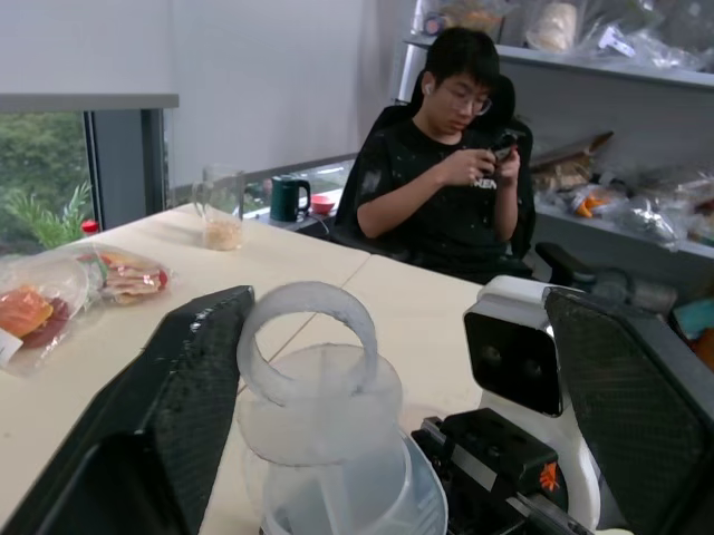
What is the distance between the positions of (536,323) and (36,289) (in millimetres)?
483

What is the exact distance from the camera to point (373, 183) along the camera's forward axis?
1089 mm

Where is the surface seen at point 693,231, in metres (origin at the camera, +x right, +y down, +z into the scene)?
(1.037, -0.118, 1.347)

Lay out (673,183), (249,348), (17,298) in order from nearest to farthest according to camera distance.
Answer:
(249,348), (17,298), (673,183)

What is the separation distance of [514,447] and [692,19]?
62.64 inches

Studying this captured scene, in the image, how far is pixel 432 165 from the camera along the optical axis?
1.09m

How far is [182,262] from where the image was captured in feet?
2.05

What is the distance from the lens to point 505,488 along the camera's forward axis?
0.516 feet

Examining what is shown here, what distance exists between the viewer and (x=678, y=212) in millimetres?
1348

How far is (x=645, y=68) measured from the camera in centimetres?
125.5

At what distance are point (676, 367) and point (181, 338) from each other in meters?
0.08

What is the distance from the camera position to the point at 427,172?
3.391 feet

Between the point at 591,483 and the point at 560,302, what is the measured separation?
0.384 feet

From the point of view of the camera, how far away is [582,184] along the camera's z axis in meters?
1.48

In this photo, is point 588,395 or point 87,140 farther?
point 87,140

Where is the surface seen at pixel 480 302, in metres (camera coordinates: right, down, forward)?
(0.051, 0.014, 0.183)

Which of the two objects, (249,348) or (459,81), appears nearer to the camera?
(249,348)

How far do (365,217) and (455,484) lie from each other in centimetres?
92.5

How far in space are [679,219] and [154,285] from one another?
1498 mm

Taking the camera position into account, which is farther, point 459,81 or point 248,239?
point 459,81

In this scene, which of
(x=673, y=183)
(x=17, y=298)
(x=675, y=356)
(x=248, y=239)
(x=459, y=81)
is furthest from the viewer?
(x=673, y=183)

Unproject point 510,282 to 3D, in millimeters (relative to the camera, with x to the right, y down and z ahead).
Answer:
(63, 6, 182)

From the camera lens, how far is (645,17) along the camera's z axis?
1.26 m
